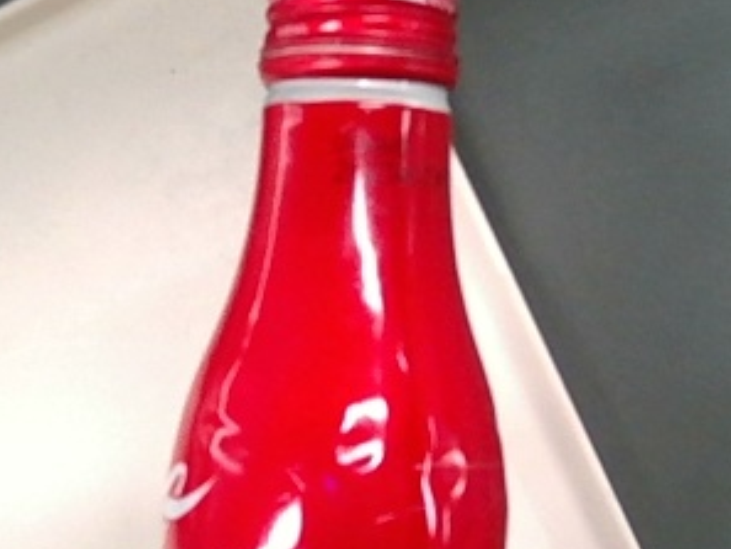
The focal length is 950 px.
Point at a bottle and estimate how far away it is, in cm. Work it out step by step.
Pixel: (335, 510)
Endpoints: (181, 434), (499, 439)
Size in the image = √((499 - 181)² + (439 - 434)²) = 318 px
True size ≈ 4.3 cm
Distance from the camera = focal length × true size / size in the image = 950 × 4.3 / 318 = 12.8 cm
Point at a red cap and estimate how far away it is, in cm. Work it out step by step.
Pixel: (363, 6)
Endpoints: (268, 6), (455, 12)
Size in the image = √((455 - 268)² + (12 - 6)²) = 187 px
True size ≈ 2.5 cm
Distance from the camera = focal length × true size / size in the image = 950 × 2.5 / 187 = 12.7 cm
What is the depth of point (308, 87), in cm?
12.1
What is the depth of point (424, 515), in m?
0.120
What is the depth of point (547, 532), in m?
0.287
